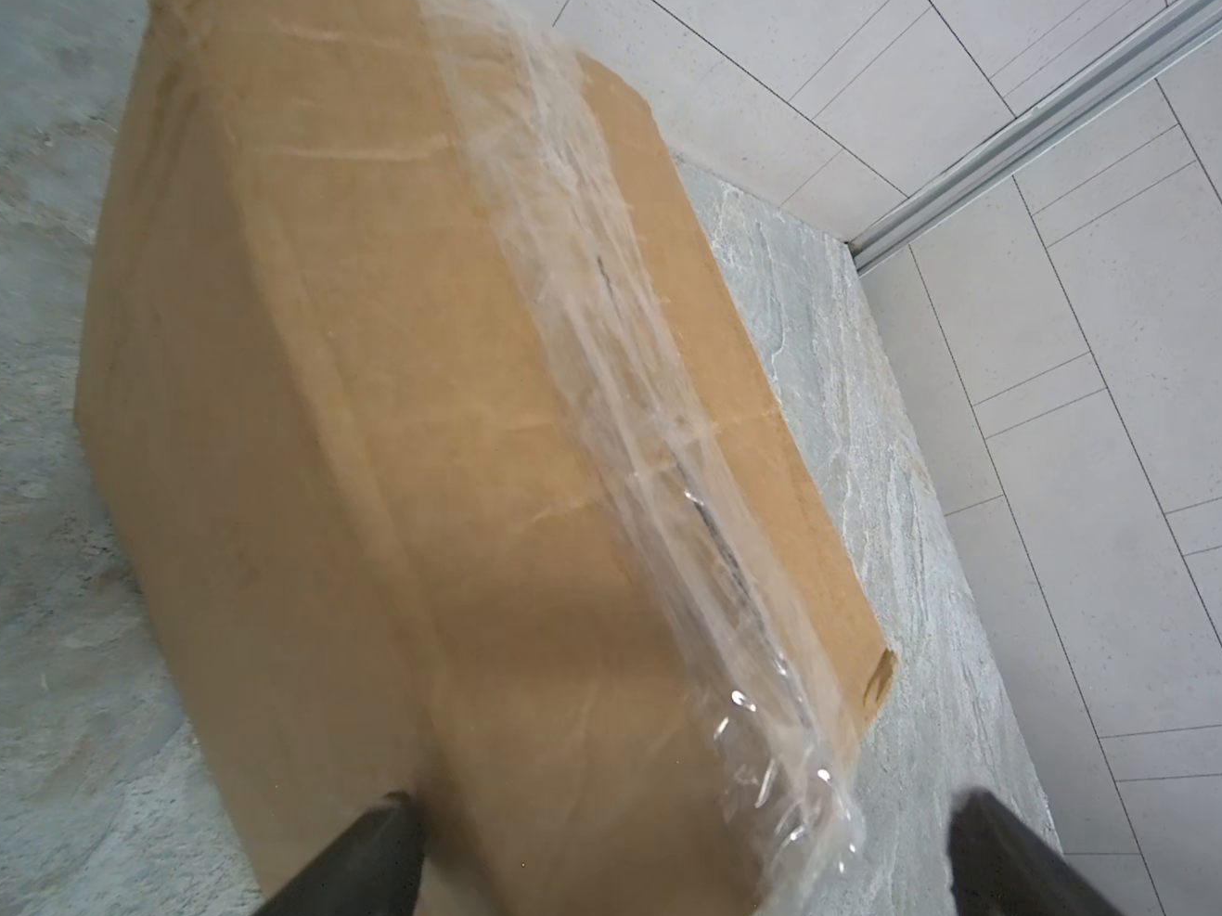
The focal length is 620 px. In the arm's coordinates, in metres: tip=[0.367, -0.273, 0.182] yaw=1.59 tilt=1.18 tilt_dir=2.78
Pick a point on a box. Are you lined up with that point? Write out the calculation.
Box: pixel (419, 412)
Where the gripper would land if lowered vertically: (644, 829)
Gap right in the picture ≈ -0.048 m
Gap up in the picture ≈ 0.054 m
Picture right, in the arm's axes = (cos(yaw), sin(yaw)) = (cos(1.59), sin(1.59)) = (-0.019, 1.000)
Picture up, in the arm's axes = (-sin(yaw), cos(yaw)) = (-1.000, -0.019)
Move = gap right × picture right + gap up × picture up = -0.048 × (-0.019, 1.000) + 0.054 × (-1.000, -0.019) = (-0.053, -0.049) m
Target = tip + move = (0.367, -0.273) + (-0.053, -0.049) = (0.314, -0.322) m
Distance to move = √((-0.053)² + (-0.049)²) = 0.072 m
Lined up (within 0.02 m)? 0.072 ≥ 0.02, so no
